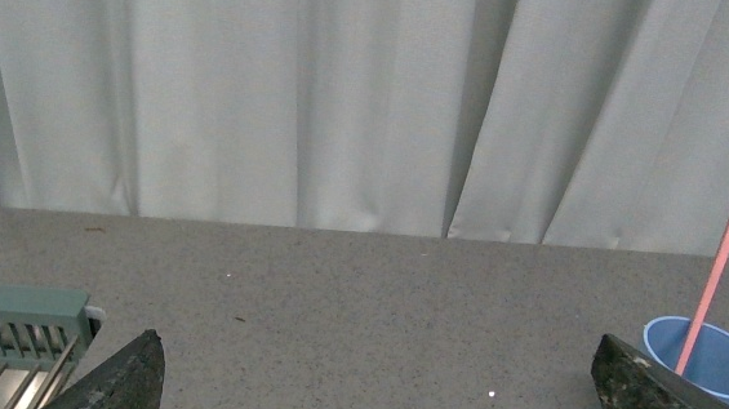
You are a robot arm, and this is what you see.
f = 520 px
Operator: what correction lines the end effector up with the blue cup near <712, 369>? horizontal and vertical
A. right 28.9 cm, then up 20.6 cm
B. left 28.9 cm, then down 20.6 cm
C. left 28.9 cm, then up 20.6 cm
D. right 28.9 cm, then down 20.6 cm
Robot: D. right 28.9 cm, then down 20.6 cm
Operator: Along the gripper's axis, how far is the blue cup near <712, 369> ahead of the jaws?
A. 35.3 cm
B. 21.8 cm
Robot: B. 21.8 cm
